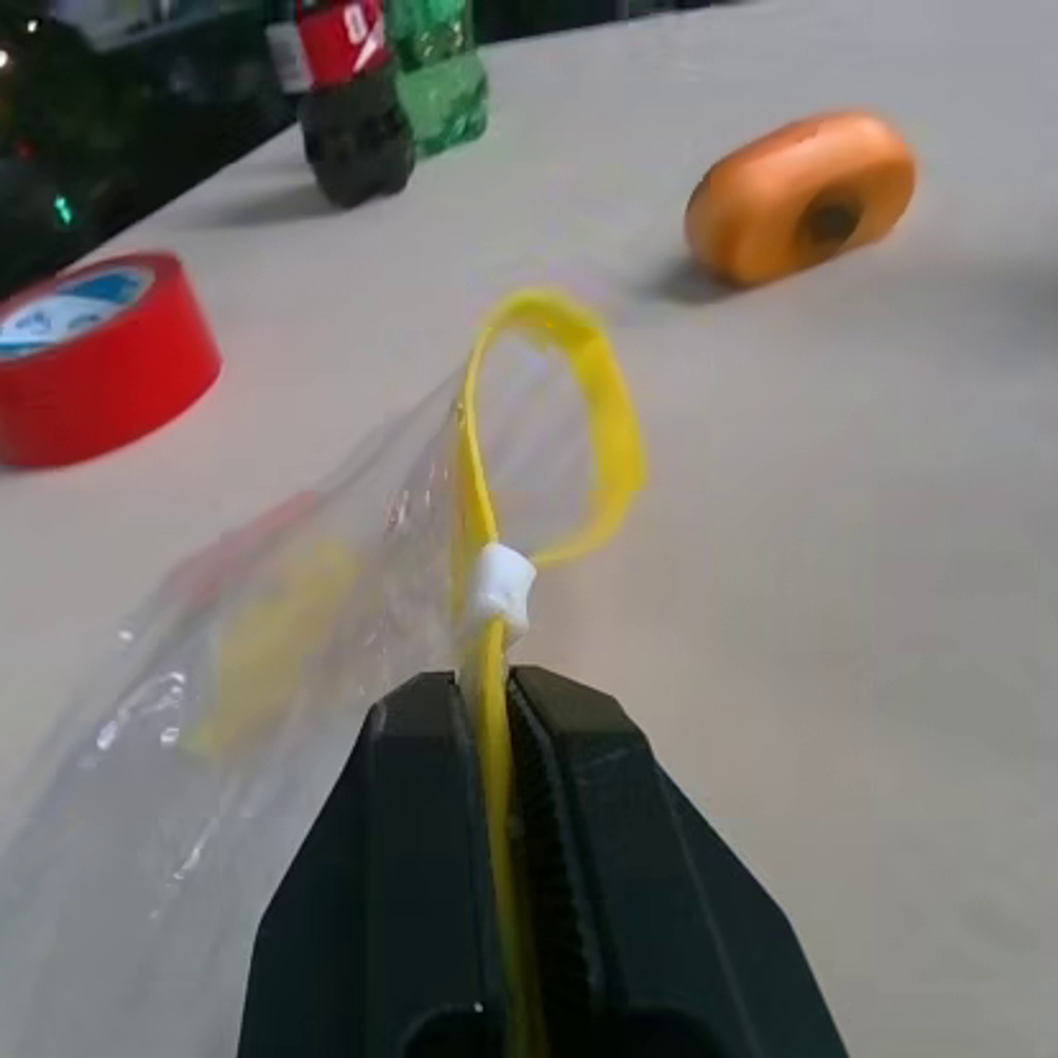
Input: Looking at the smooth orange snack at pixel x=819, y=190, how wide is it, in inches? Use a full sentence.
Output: From the image, the width of the smooth orange snack at pixel x=819, y=190 is estimated at 1.7 in.
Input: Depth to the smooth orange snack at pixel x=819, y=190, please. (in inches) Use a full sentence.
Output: The smooth orange snack at pixel x=819, y=190 is at a depth of 12.4 in.
